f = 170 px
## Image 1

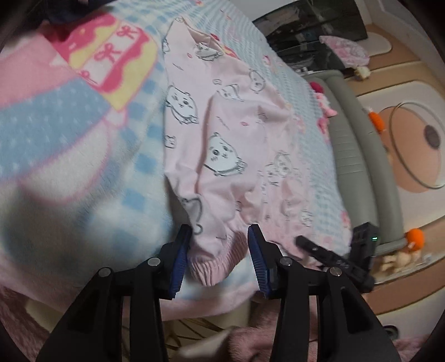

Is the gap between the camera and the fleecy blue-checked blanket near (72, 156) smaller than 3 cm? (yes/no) no
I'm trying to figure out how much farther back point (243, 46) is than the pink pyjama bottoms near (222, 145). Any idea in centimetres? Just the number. 32.2
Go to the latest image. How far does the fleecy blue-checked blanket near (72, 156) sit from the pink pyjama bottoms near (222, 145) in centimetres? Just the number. 11.4
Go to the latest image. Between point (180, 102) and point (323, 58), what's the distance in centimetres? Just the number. 265.4
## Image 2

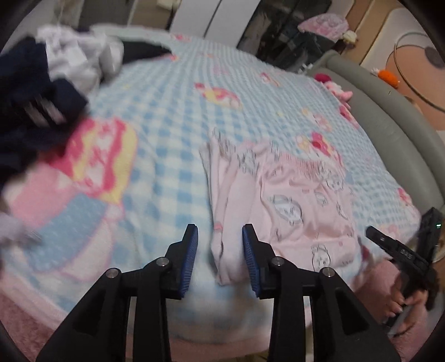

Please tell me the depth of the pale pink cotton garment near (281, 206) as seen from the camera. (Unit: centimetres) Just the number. 16.8
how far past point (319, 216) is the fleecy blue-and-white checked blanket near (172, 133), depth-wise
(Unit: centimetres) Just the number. 3.0
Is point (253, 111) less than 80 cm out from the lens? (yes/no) yes
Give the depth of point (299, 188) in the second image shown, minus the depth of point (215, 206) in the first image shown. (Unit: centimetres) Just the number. 8.0
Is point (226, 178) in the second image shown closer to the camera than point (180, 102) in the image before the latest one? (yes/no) no
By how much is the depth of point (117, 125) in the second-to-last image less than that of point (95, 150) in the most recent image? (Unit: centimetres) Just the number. 5.6
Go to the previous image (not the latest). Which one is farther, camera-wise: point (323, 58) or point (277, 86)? point (323, 58)
